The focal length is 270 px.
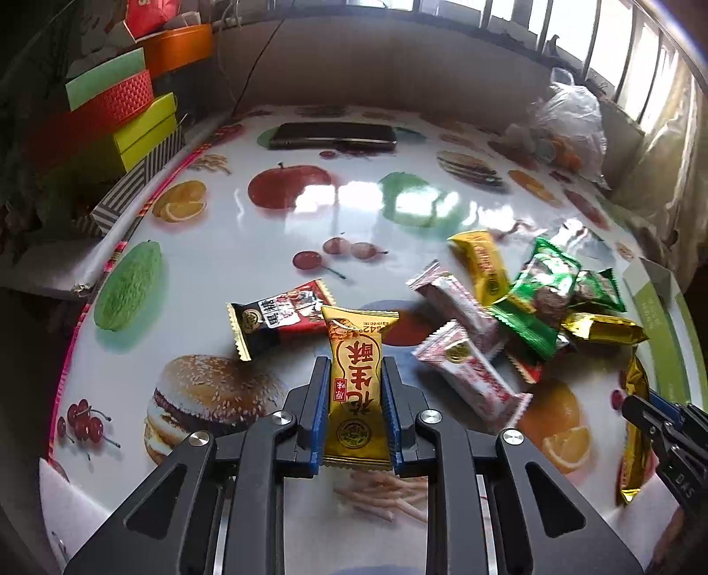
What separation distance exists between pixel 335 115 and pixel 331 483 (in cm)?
47.3

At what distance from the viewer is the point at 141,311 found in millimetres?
157

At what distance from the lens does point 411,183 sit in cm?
25.9

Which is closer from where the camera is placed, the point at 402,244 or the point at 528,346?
the point at 528,346

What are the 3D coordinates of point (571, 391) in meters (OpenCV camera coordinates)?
(0.158, 0.068, 0.141)

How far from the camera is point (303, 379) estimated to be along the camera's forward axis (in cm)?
14.4

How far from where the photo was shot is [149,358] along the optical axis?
0.139m

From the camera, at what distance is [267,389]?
5.46 inches

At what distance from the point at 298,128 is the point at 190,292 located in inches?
10.81

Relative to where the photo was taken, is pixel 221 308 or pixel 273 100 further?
pixel 273 100

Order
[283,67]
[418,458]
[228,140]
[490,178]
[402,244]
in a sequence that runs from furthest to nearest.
[283,67]
[228,140]
[490,178]
[402,244]
[418,458]

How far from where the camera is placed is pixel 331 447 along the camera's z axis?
9.8cm

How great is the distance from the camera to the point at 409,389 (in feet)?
0.305

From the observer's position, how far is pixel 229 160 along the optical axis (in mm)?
275

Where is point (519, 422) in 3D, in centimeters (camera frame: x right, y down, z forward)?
(10.2, 7.7, 13.2)

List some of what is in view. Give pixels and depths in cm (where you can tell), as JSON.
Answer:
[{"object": "dark phone", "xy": [332, 135], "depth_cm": 30.4}, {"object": "black-and-red packet", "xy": [278, 320], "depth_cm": 14.5}, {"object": "clear plastic bag", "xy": [571, 119]}, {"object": "table", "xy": [274, 230], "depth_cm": 20.8}, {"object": "yellow peanut-crisp packet", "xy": [356, 389], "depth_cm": 10.4}]

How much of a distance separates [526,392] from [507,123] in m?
0.549

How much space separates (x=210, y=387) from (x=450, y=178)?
301mm
